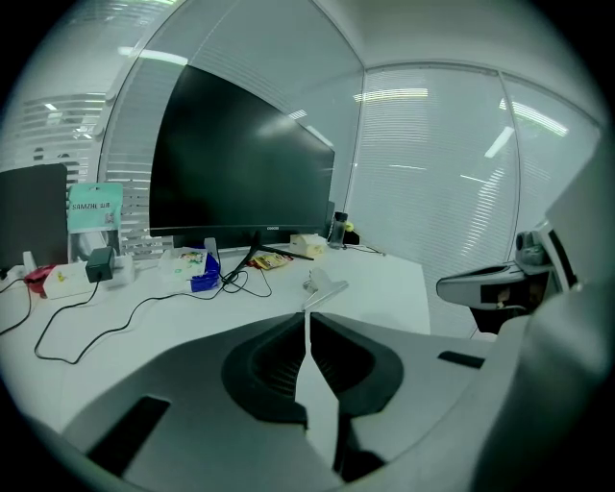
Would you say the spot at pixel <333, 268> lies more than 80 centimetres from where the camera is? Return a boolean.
False
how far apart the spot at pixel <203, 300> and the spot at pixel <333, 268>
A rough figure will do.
~39 centimetres.
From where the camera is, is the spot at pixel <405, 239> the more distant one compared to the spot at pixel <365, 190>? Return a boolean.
False
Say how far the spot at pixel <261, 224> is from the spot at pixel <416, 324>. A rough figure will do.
~45 centimetres.
